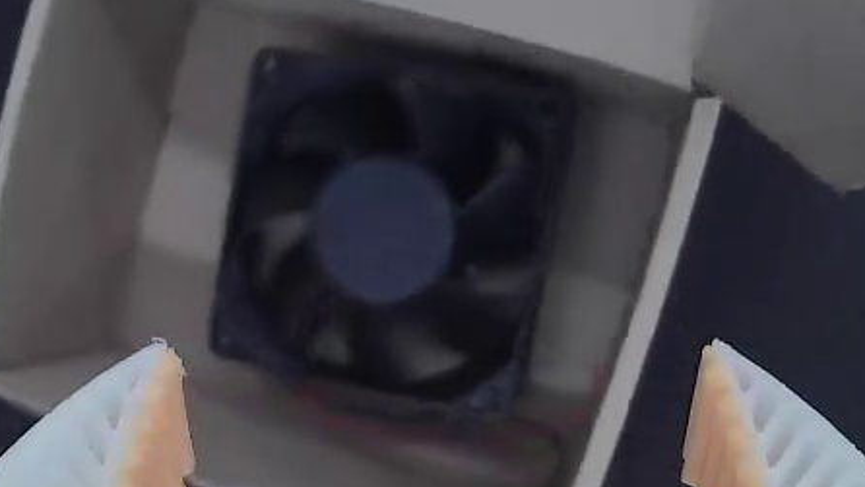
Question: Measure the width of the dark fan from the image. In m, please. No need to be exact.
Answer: 0.09

